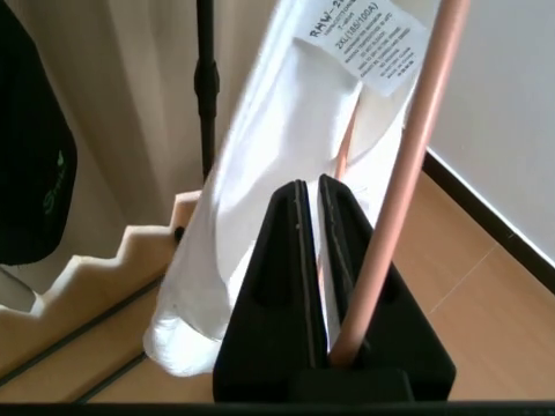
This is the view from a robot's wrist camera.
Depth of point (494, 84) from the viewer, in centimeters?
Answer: 113.2 cm
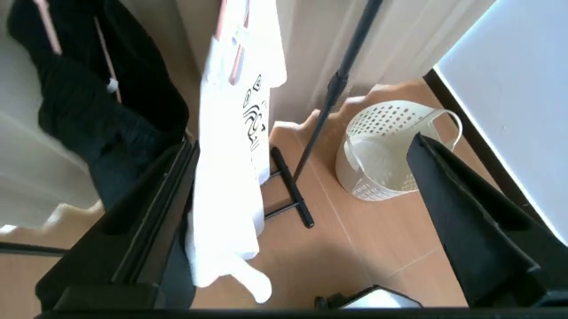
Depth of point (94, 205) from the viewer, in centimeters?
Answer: 124.3 cm
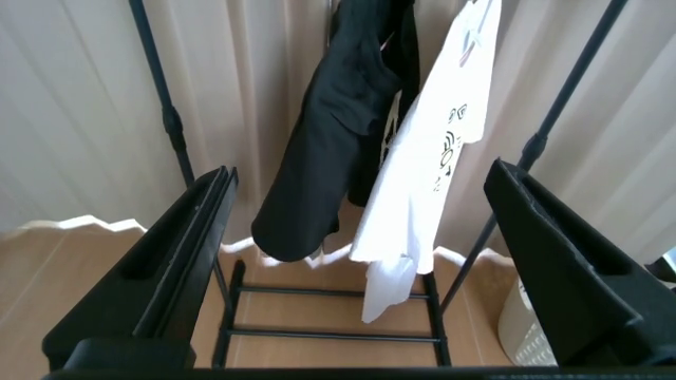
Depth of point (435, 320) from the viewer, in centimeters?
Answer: 125.5 cm
